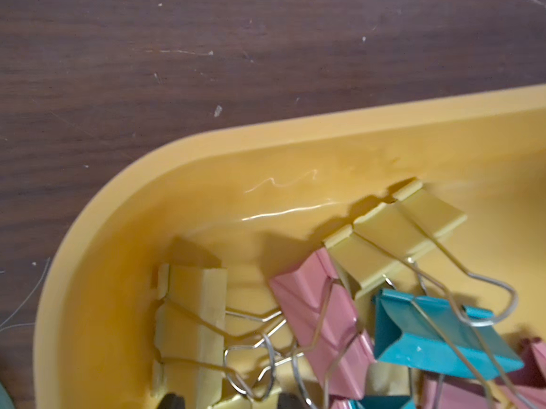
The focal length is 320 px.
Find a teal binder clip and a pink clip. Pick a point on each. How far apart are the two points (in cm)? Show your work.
Teal binder clip: pixel (420, 328), depth ~ 13.1 cm
Pink clip: pixel (299, 288), depth ~ 13.1 cm
Offset in the image plane ~ 5.2 cm
Depth offset = 13.1 - 13.1 = 0.0 cm
Total distance = sqrt(offset in the image plane**2 + depth offset**2) = sqrt(5.2**2 + 0.0**2) = 5.2 cm
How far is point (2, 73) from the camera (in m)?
0.137
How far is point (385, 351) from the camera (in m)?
0.131
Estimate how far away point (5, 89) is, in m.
0.137
